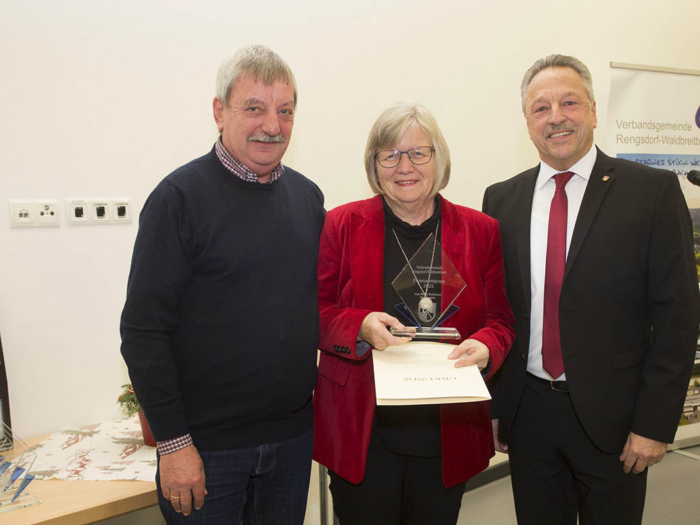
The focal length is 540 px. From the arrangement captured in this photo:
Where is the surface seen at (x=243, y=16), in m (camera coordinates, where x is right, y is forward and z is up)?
(-0.53, 2.70, 1.22)

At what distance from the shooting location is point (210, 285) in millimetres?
1605

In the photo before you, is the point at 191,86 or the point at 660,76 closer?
the point at 191,86

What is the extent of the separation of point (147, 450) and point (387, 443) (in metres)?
1.05

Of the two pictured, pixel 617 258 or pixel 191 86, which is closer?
pixel 617 258

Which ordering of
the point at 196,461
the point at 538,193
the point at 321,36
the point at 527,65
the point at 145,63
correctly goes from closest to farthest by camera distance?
the point at 196,461 → the point at 538,193 → the point at 145,63 → the point at 321,36 → the point at 527,65

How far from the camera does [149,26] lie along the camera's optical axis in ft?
8.07

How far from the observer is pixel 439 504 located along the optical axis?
1.77 m

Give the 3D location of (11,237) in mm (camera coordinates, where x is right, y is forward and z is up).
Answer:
(-1407, 2249, 102)

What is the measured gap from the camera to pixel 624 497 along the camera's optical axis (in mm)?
1833

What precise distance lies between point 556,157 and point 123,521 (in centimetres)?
259

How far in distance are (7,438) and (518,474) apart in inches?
78.2

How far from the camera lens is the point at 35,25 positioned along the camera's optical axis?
7.29 feet

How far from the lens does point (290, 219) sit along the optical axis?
5.74ft

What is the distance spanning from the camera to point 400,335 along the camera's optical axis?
156cm

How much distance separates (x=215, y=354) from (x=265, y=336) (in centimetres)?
16

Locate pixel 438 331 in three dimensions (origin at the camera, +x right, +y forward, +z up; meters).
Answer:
(0.26, 1.60, -0.20)

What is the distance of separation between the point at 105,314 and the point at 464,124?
2523 millimetres

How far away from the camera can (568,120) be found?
1.89 metres

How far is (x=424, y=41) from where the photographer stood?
3428 mm

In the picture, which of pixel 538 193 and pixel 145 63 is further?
pixel 145 63

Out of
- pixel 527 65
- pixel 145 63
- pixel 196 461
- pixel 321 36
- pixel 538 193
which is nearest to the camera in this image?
pixel 196 461

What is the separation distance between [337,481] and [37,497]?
1028mm
